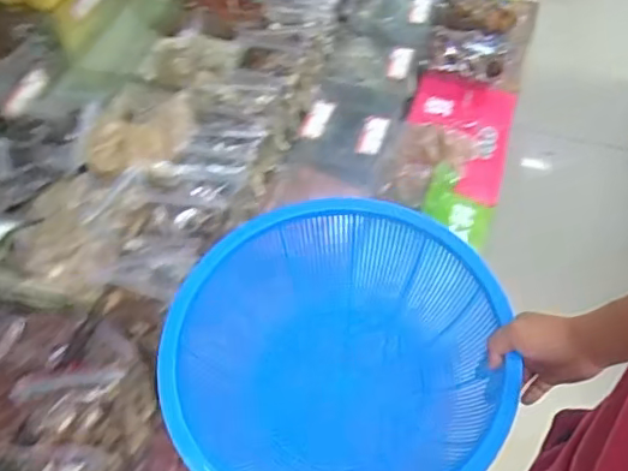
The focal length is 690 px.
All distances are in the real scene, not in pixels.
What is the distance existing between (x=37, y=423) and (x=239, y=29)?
2.518 ft

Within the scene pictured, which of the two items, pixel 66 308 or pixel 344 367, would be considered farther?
pixel 66 308

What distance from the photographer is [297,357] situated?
783 millimetres

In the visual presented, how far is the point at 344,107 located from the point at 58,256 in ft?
1.741

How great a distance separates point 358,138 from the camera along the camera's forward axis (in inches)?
45.05

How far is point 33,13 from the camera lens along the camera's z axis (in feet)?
3.409

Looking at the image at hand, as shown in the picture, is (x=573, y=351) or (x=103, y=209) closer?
(x=573, y=351)

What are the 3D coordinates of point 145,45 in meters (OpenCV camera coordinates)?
(-0.275, -0.320, 1.216)

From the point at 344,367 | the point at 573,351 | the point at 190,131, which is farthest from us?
the point at 190,131

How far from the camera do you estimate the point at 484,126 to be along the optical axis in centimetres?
123.8

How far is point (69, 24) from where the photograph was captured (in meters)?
1.107

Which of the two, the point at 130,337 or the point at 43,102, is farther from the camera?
the point at 43,102

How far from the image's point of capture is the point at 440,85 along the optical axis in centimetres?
126.6

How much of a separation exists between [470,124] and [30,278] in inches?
29.90

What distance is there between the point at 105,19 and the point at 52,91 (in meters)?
0.188

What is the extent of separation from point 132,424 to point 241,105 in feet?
1.552

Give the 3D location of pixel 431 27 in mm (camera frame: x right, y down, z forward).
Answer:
(232, -406, 1324)

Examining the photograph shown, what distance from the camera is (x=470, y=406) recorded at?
2.355 feet

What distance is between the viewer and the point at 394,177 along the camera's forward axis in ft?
3.642

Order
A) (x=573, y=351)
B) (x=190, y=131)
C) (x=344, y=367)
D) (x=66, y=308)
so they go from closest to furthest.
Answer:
(x=573, y=351) < (x=344, y=367) < (x=66, y=308) < (x=190, y=131)

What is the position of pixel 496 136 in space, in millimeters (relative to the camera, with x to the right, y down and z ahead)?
(334, -181, 1219)

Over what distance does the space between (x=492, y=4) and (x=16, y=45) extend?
0.836m

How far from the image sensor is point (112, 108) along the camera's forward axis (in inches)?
42.63
